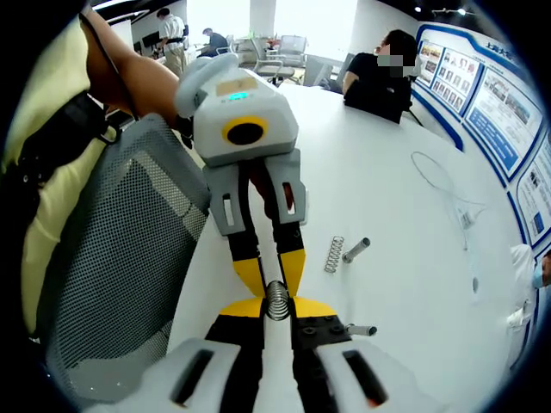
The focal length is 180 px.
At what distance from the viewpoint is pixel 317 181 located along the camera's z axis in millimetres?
310

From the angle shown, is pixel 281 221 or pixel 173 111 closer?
pixel 281 221

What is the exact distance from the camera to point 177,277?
235 mm

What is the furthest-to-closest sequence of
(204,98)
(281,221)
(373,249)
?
(373,249)
(281,221)
(204,98)

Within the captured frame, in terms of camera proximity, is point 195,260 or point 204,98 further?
point 195,260

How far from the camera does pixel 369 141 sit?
1.325 ft

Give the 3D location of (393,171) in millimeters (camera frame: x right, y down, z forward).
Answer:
(261, -93, 348)

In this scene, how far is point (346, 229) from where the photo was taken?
10.32 inches

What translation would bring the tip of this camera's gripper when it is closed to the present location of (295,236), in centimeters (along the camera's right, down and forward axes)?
(1.0, -4.3, 1.6)

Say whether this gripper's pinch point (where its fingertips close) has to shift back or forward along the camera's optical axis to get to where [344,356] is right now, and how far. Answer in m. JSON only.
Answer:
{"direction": "back", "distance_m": 0.079}

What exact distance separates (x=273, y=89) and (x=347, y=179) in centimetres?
26.7

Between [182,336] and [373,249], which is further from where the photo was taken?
[373,249]

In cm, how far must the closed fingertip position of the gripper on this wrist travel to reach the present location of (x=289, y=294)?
1.4

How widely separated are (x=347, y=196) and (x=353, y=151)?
14.4 cm

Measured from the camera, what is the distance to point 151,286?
183 mm

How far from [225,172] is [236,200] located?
0.026m

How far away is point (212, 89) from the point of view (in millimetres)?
86

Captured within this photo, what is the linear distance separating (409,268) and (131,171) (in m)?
0.416

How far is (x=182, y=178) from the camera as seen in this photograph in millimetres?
228

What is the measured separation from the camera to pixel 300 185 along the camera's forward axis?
146 millimetres

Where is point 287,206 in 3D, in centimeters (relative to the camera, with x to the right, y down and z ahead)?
(0.7, -0.4, 14.9)

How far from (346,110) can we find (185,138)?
20.10 inches

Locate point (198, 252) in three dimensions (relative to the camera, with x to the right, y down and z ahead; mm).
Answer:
(-110, 55, 228)

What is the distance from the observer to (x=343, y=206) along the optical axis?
11.22 inches

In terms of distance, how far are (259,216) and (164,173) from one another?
0.149m

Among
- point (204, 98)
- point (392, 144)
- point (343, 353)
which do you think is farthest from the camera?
point (392, 144)

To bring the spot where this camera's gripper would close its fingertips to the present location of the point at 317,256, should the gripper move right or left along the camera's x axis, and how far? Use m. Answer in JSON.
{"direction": "right", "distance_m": 0.048}
